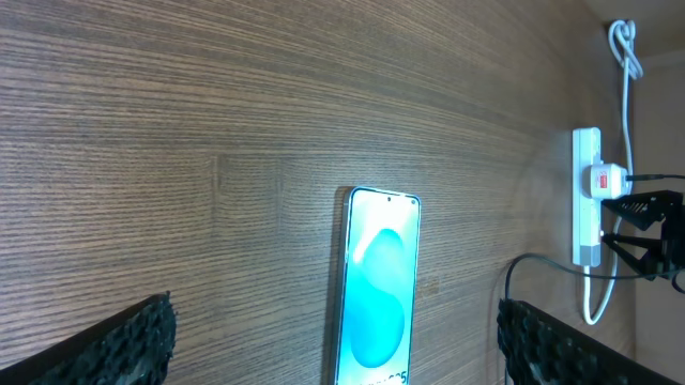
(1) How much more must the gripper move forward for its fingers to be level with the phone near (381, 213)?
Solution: 5 in
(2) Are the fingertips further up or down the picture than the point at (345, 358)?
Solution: up
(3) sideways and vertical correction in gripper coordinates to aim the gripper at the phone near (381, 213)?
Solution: 1 in to the right / 2 in down
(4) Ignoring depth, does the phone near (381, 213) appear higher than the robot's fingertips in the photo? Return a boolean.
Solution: true
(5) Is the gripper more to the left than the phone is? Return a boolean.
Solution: true
